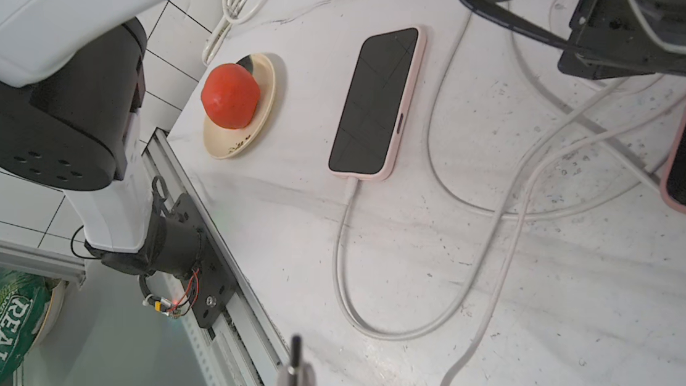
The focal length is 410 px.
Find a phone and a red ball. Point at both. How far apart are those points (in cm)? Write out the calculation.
Phone: at (366, 146), depth ≈ 40.8 cm
Red ball: at (230, 97), depth ≈ 53.8 cm
Offset in the image plane ≈ 16.9 cm
Depth offset = 53.8 − 40.8 = 13.0 cm
Straight-line distance = √(offset in the image plane² + depth offset²) = √(16.9² + 13.0²) = 21.3 cm
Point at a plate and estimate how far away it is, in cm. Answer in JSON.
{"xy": [226, 141], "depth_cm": 58.2}
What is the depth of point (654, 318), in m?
0.233
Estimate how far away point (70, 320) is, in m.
0.765
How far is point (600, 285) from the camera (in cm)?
25.5
